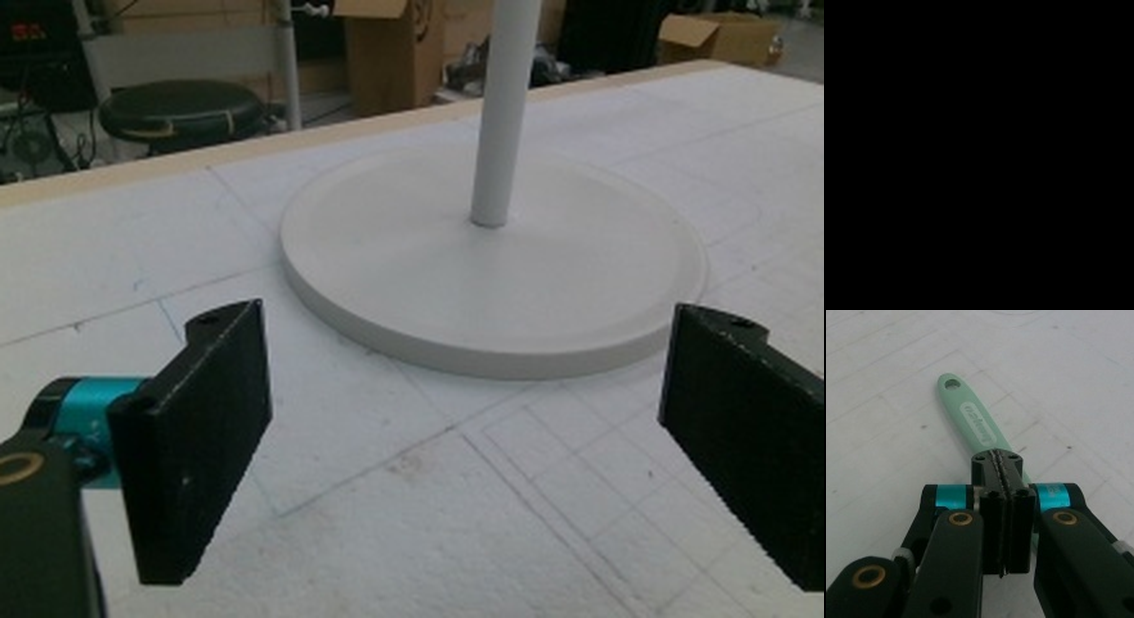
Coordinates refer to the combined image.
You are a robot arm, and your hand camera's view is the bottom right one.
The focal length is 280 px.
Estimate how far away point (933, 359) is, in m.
0.141
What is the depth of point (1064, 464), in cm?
11.7
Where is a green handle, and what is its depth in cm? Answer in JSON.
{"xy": [972, 415], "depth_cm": 11.9}
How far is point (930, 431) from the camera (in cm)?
12.2
